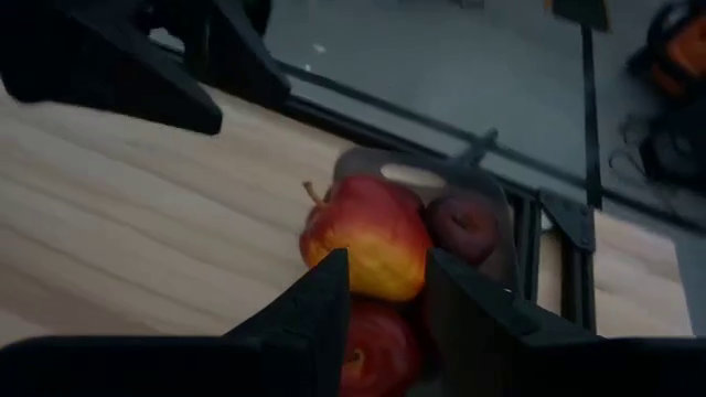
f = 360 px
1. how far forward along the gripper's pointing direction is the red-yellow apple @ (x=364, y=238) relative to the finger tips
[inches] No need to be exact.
4 in.
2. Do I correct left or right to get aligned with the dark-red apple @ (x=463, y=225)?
Right.
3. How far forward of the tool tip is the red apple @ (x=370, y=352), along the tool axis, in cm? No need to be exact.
6 cm.
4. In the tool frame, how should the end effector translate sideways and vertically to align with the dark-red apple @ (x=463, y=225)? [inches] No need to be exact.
Right 3 in; down 2 in.
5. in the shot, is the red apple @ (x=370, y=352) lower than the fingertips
Yes.
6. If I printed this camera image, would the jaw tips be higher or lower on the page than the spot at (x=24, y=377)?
Higher.
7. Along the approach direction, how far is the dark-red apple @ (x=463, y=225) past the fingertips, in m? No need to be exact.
0.15 m.
